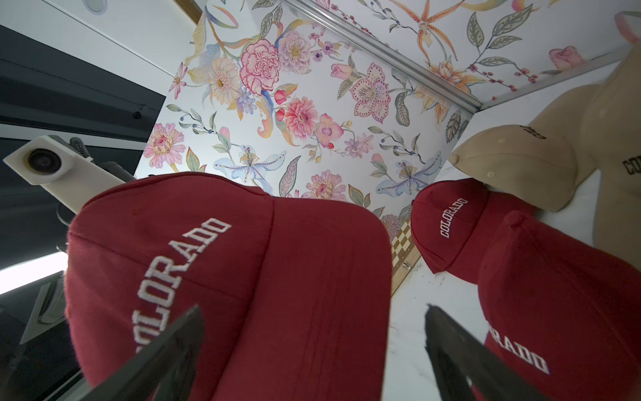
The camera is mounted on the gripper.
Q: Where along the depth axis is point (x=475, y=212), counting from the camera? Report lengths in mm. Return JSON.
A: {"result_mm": 403}
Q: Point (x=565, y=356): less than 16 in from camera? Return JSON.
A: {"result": true}
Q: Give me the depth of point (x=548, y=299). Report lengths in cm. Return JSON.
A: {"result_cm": 19}
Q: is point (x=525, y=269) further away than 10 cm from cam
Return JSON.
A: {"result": true}
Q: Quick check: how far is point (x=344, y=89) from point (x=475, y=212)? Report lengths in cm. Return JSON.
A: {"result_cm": 54}
